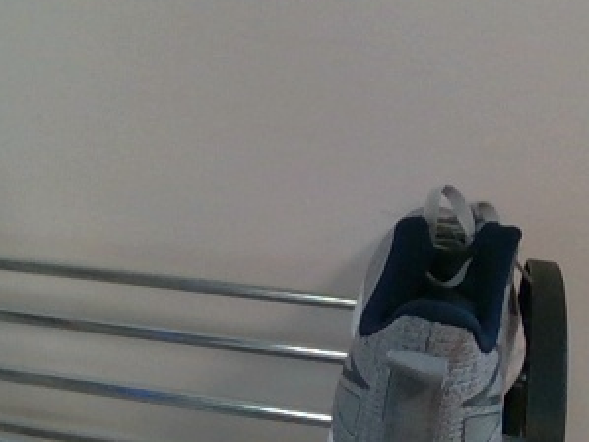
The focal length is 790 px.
What's the z-distance of pixel (454, 109) from the camera? Answer: 509 mm
What's the length of the vector from pixel (190, 208) to pixel (229, 20)? Answer: 134 mm
What's the difference between how far pixel (229, 20) is and how far pixel (552, 423) is from the camera? Answer: 167 mm
How far away does pixel (221, 156) sit from the point where this was shot? Answer: 553 mm
